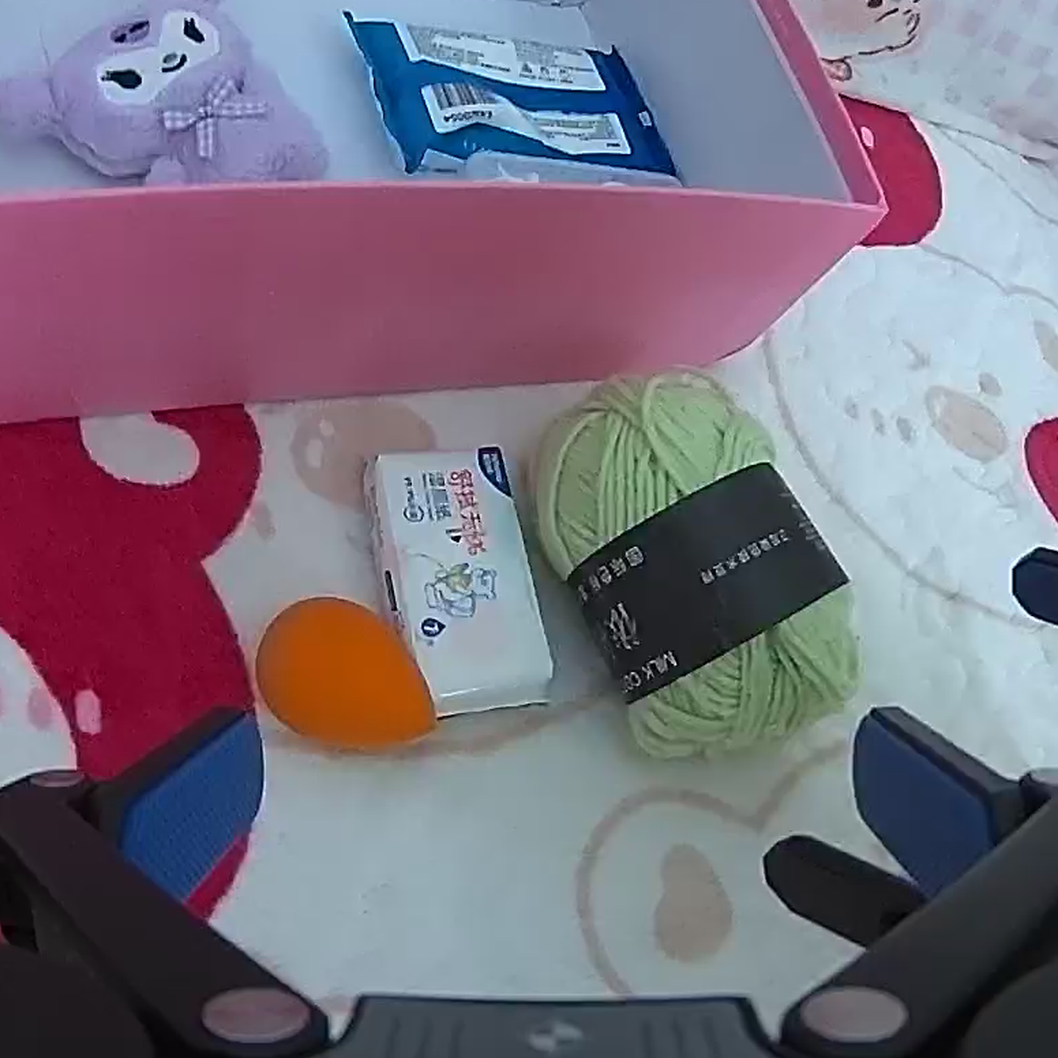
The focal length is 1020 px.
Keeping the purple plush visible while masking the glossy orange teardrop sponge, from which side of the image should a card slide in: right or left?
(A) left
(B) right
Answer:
B
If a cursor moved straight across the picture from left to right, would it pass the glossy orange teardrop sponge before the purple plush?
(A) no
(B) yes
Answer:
A
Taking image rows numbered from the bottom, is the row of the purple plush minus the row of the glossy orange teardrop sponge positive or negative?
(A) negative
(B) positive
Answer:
B
